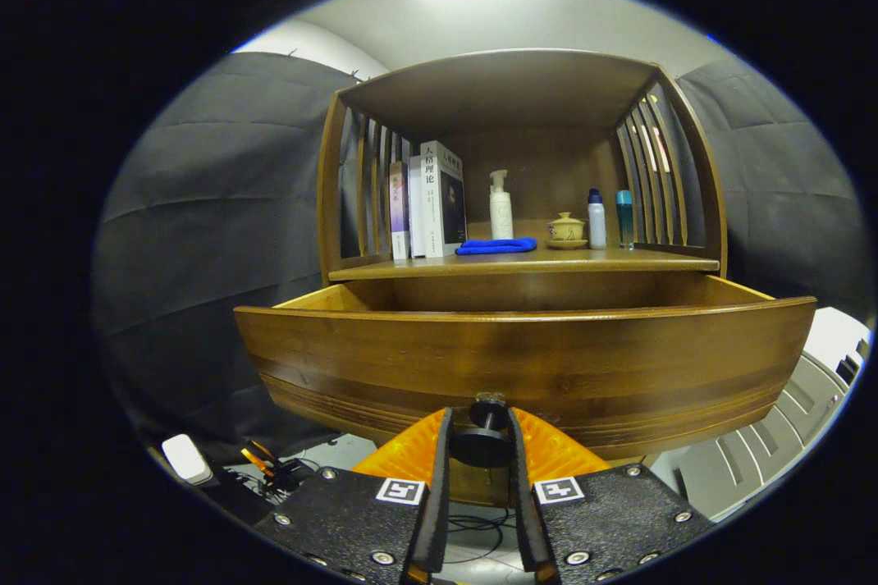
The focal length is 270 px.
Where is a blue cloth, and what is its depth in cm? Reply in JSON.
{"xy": [520, 245], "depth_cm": 48.1}
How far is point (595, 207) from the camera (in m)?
0.460
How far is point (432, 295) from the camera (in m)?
0.438
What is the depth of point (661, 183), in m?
0.338
